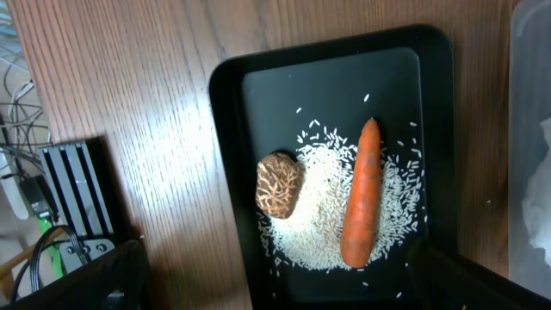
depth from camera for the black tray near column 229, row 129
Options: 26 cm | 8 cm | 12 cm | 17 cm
26 cm

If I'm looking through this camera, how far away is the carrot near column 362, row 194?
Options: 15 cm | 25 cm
25 cm

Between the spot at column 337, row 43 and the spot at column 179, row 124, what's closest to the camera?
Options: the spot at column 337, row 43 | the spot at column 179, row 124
the spot at column 337, row 43

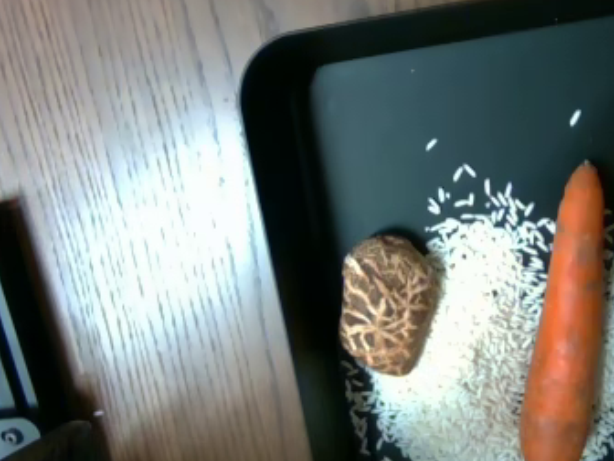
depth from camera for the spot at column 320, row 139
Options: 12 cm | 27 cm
27 cm

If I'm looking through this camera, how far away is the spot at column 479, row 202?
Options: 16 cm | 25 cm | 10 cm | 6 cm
25 cm

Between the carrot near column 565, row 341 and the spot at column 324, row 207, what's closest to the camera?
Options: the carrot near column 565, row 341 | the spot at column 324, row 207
the carrot near column 565, row 341

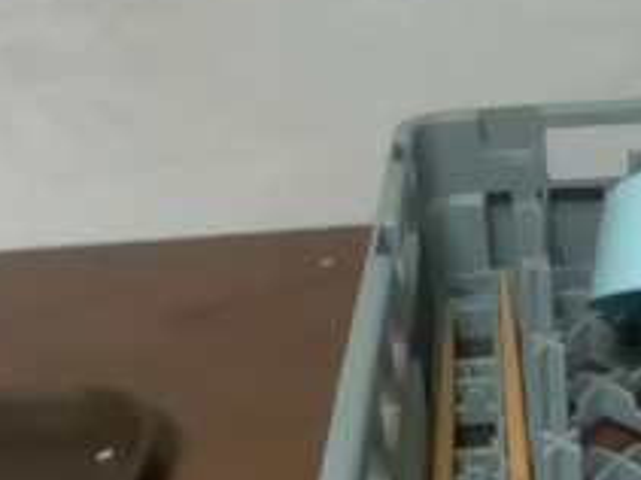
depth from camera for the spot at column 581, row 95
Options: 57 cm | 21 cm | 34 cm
57 cm

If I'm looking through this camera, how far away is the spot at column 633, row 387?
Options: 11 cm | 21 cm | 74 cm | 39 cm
39 cm

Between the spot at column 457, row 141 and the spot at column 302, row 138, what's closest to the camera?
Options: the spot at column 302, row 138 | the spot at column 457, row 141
the spot at column 457, row 141

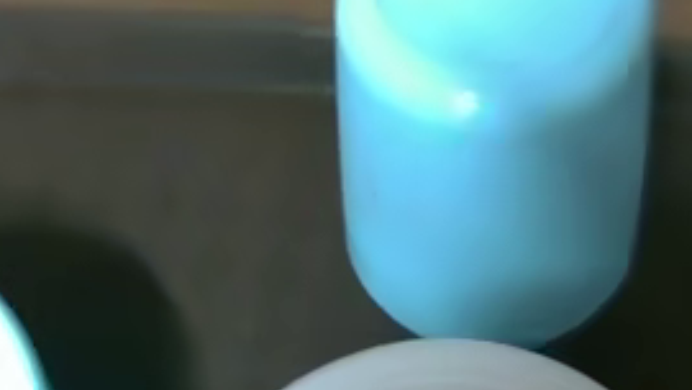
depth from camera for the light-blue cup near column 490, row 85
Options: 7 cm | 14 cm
14 cm

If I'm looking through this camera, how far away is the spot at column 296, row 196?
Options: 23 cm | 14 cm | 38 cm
23 cm

